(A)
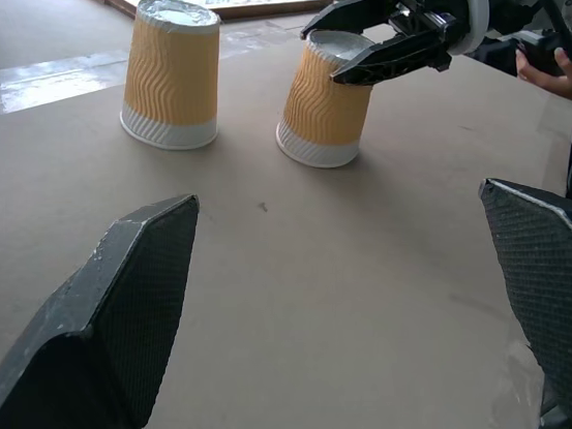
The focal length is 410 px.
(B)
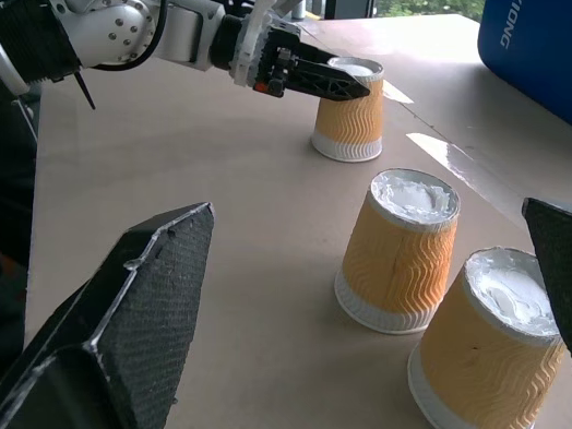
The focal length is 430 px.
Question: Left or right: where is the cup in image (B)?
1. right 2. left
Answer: 1

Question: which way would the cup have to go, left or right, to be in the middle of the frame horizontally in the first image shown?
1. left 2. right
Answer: 2

